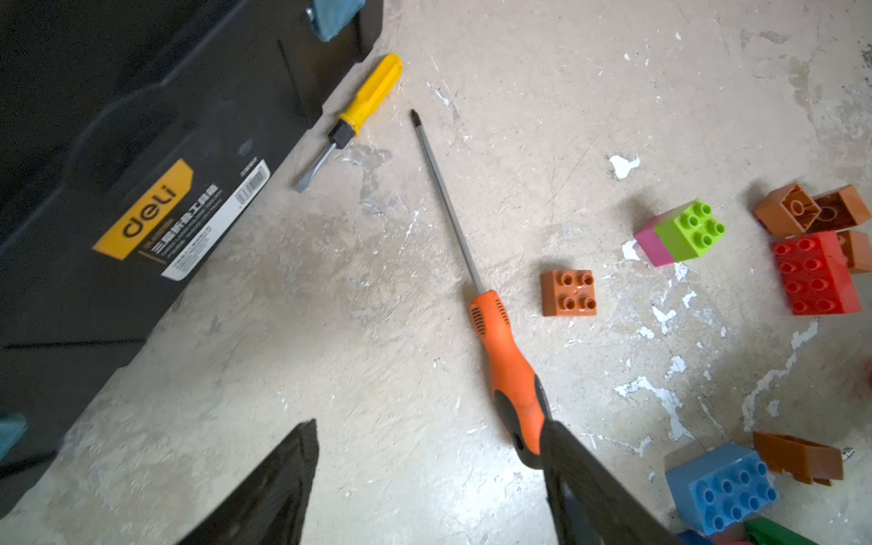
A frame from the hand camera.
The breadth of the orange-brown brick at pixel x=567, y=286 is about 37 mm.
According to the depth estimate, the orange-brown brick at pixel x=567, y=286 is 218 mm from the camera.
